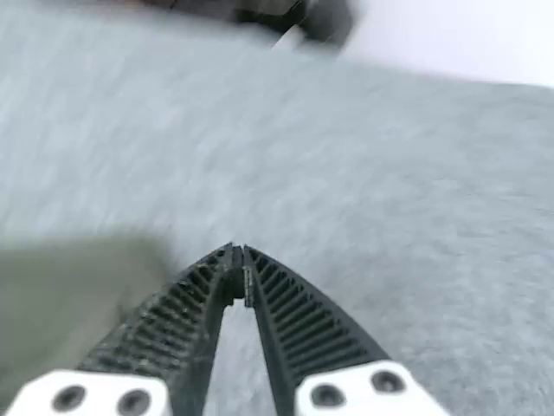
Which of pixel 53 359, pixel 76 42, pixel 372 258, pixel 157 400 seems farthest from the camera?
pixel 76 42

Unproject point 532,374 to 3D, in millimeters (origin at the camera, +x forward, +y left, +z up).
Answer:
(258, -172, -114)

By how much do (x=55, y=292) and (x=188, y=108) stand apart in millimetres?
174

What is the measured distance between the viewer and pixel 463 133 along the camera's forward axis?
356mm

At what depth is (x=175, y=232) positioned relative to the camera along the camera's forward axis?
28.0cm

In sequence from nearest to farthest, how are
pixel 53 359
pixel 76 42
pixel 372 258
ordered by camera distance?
pixel 53 359, pixel 372 258, pixel 76 42

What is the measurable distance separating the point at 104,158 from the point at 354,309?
0.22 m

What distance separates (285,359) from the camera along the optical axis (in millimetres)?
86

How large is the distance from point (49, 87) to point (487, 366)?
393mm

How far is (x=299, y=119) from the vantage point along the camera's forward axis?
0.34 m

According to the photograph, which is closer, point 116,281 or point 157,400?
point 157,400

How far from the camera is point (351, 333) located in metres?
0.09

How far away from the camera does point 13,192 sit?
282 mm

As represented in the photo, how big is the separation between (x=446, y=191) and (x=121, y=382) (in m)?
0.30

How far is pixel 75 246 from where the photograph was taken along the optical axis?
267 mm

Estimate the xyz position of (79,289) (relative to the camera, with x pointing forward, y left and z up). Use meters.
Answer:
(0.254, 0.124, -0.056)

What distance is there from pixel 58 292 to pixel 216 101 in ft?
0.63

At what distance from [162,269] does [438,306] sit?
192 millimetres

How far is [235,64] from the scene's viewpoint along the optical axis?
368mm

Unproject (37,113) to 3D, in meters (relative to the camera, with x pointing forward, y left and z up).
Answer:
(0.318, 0.188, 0.070)

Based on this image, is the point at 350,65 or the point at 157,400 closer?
the point at 157,400

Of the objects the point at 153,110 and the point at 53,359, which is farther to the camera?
the point at 153,110

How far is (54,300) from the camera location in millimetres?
249
